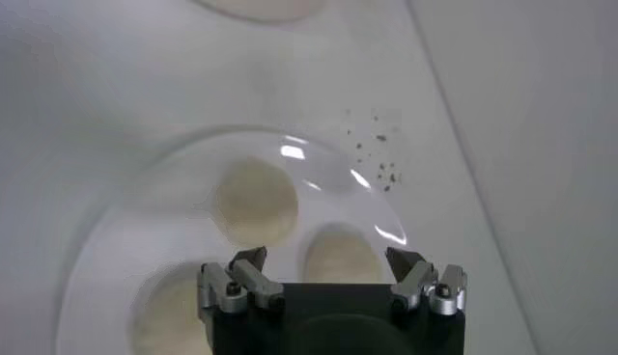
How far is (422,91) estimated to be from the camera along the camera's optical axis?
0.494 metres

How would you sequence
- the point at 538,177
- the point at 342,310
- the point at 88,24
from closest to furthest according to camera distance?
1. the point at 342,310
2. the point at 88,24
3. the point at 538,177

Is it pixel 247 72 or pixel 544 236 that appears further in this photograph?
pixel 544 236

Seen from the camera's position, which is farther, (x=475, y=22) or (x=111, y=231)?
(x=475, y=22)

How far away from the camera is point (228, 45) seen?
37.1 cm

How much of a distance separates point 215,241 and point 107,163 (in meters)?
0.117

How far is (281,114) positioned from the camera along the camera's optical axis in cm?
37.2

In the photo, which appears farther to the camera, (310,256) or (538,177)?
(538,177)

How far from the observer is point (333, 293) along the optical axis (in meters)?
0.156

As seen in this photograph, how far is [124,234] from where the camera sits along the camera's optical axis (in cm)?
24.9

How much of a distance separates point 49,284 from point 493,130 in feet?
1.723

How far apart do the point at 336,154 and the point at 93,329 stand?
283 millimetres

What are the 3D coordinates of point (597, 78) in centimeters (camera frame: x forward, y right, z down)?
(34.1, 31.0, -10.9)

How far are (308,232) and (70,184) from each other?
21.6 cm

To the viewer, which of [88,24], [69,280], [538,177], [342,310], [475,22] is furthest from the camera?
[475,22]

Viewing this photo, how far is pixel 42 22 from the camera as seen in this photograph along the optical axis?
293mm

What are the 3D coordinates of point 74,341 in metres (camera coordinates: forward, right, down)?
(0.216, -0.164, 0.111)

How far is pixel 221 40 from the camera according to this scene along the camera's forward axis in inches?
14.57

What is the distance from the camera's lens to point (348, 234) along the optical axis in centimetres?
34.9

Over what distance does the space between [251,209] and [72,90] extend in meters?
0.195

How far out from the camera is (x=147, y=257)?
0.257m

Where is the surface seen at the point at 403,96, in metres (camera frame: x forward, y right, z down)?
(0.471, 0.135, -0.122)

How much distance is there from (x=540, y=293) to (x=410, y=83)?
1.128 feet
